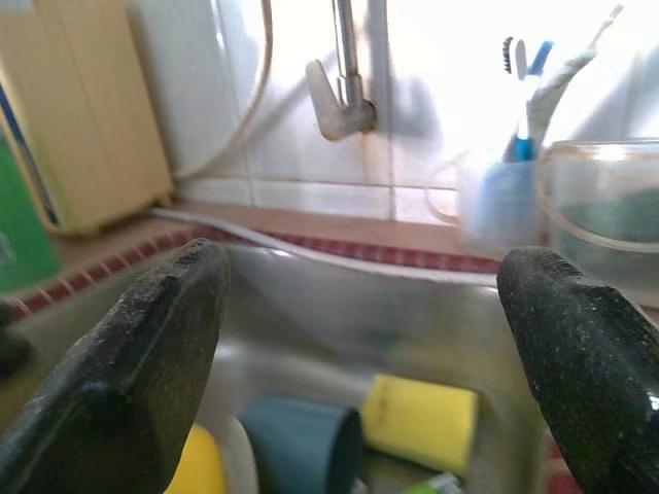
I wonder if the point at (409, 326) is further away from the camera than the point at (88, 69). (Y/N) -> N
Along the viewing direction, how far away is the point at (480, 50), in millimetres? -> 338 mm
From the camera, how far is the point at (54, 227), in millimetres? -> 434 mm
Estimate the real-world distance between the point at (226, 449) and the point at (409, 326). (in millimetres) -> 178 mm
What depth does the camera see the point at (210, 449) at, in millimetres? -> 270 mm
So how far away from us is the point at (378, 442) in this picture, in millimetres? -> 346 mm
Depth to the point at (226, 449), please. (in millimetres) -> 275 mm
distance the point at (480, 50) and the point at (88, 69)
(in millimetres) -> 390 mm
